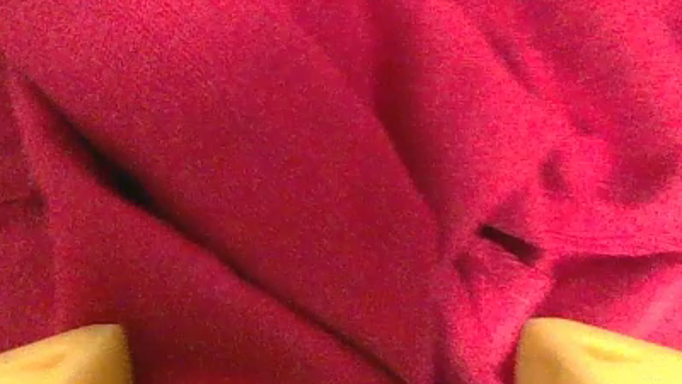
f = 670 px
For a straight-on approach to the red cloth near [377, 31], shift the end effector 10 millimeters to the right and 30 millimeters up.
The camera sees the red cloth near [377, 31] at a depth of 127 millimeters.
